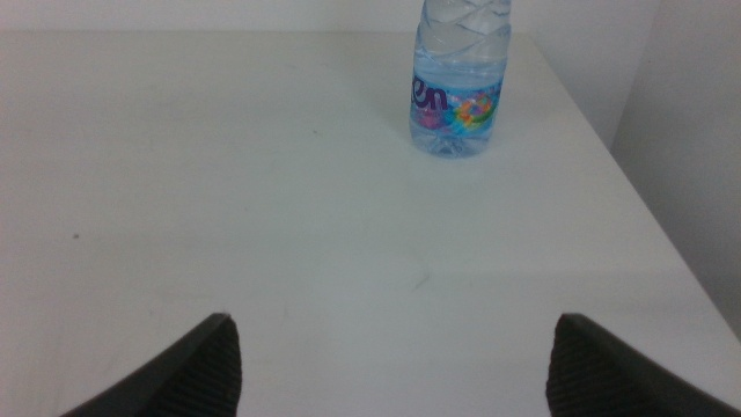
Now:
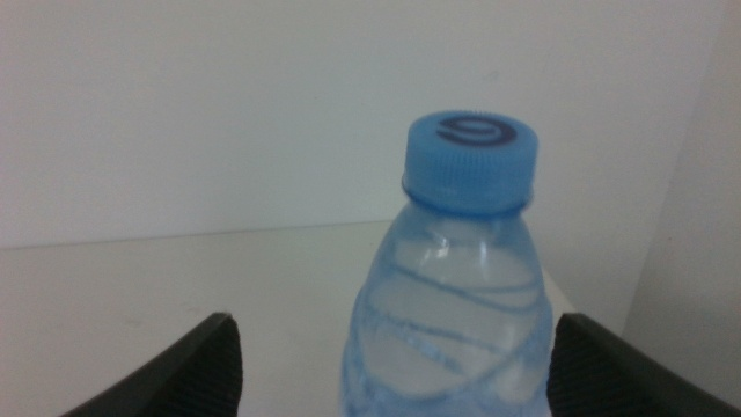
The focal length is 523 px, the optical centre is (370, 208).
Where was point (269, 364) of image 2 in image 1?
[374, 84]
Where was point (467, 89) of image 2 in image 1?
out of view
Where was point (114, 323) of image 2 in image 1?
[285, 63]
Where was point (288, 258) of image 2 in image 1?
[384, 43]
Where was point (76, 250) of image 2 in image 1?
[253, 31]
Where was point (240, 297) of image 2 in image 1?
[355, 58]
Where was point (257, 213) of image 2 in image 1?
[364, 16]
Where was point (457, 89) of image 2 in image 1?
out of view
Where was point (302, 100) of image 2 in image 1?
out of view
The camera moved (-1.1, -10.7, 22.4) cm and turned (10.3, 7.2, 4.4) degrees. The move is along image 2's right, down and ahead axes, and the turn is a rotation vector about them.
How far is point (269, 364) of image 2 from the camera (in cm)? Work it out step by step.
In image 1: (374, 84)
Lens distortion: small
Without the rotation = (374, 84) rotated by (-10.3, -7.2, -4.4) degrees = (303, 182)
Parallax in y = 182 - 364 = -182 px
Pixels from centre = 182 - 208 = -26 px
Depth = (focal length * move down - pixels from centre * move ahead) / parallax = (523 * (-10.7) - (-26) * 22.4) / (-182) = (-5596.1 - (-582.4)) / (-182) = -5013.7 / (-182) = 27.5 cm
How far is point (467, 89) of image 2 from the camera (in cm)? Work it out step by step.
In image 1: out of view, so can't triangulate
Depth ≈ 36.4 cm
